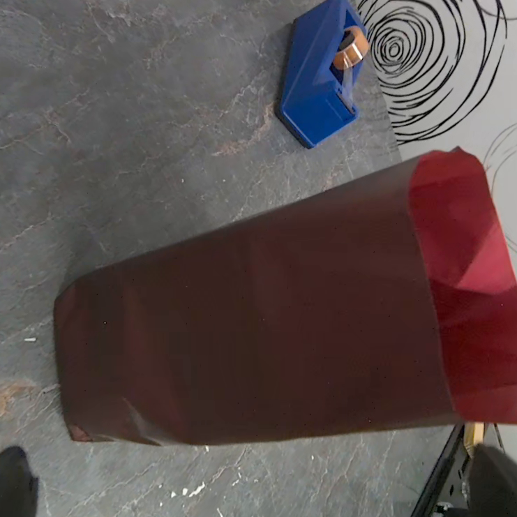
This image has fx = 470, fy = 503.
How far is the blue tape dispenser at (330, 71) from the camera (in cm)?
48.9
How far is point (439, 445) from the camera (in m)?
0.577
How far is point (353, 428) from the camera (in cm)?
15.9
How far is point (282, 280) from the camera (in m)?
0.171
